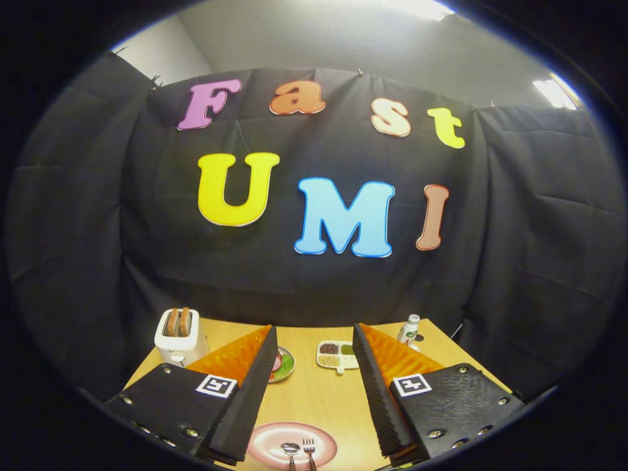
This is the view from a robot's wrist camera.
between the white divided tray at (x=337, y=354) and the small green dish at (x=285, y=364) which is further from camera Looks like the white divided tray.
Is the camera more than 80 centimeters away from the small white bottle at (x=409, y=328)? No.
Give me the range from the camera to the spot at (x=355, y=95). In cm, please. Roughly 65.6 centimeters from the viewpoint.
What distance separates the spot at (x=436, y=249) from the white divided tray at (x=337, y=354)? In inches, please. Just about 25.3 inches.
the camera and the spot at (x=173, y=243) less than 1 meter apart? Yes.
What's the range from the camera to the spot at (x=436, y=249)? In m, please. It's roughly 0.811 meters from the lens.
